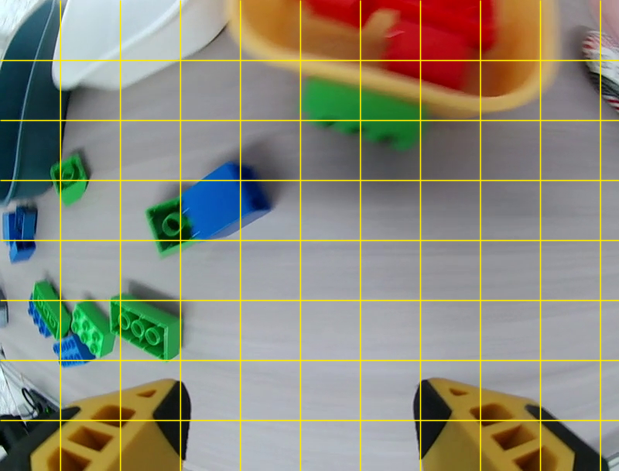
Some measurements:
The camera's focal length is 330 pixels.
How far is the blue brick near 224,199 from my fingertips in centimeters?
About 11.9 cm

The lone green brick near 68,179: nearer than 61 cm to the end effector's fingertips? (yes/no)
Yes

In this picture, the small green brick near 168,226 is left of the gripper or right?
Left

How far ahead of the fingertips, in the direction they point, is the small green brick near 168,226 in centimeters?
About 12.5 cm

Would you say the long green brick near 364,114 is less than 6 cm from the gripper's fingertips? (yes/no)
No

